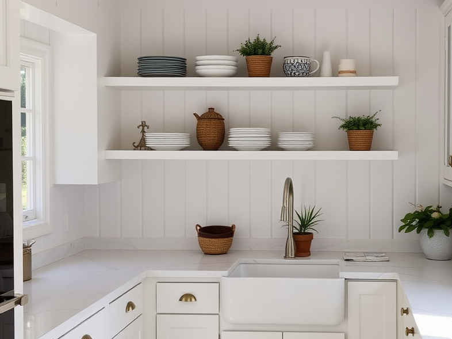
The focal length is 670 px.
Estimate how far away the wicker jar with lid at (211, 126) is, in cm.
371.3
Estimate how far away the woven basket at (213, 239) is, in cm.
370.1
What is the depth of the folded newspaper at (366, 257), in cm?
356.1
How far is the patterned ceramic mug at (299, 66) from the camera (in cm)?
360.4
